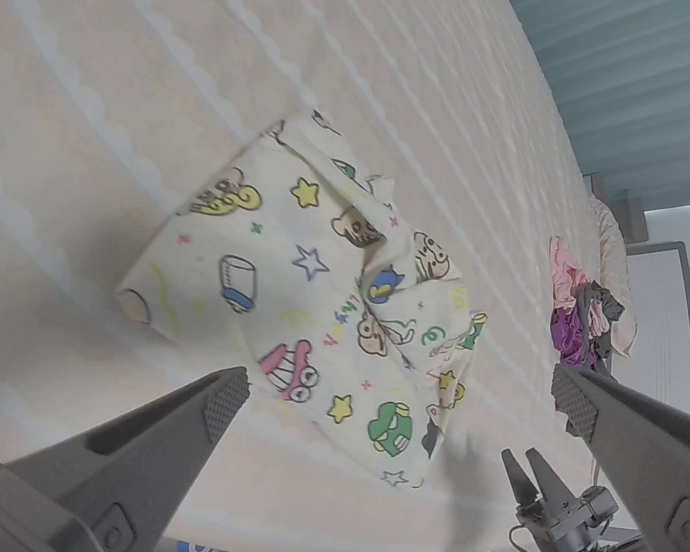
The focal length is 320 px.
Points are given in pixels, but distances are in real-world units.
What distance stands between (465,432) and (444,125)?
431mm

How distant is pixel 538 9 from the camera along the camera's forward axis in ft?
3.081

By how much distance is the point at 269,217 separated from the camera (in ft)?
0.674

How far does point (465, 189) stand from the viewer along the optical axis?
0.440m

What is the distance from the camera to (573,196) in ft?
3.274

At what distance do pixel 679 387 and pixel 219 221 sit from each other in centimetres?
178.6

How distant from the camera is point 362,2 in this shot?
1.035 feet

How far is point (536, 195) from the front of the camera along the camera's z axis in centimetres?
67.3

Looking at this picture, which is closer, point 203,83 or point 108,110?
point 108,110

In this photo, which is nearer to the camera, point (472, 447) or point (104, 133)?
point (104, 133)

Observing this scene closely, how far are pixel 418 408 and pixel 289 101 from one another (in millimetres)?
294

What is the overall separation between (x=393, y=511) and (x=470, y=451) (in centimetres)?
15.9

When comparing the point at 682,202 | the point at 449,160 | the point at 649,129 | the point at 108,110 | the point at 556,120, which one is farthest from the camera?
the point at 682,202

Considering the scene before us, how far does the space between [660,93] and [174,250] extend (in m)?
1.894

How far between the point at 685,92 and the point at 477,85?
142.8cm

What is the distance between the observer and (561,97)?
4.024 feet

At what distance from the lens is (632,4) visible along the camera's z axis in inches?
27.12

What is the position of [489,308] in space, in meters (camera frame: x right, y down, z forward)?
(0.220, 0.055, 0.473)

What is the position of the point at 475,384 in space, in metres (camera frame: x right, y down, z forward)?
(0.177, 0.157, 0.431)

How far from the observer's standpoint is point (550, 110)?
35.91 inches

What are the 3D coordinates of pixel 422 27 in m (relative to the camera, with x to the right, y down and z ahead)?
(0.109, -0.378, 0.397)

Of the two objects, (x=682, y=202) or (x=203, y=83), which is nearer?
(x=203, y=83)

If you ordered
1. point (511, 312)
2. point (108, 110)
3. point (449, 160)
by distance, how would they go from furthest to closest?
point (511, 312)
point (449, 160)
point (108, 110)
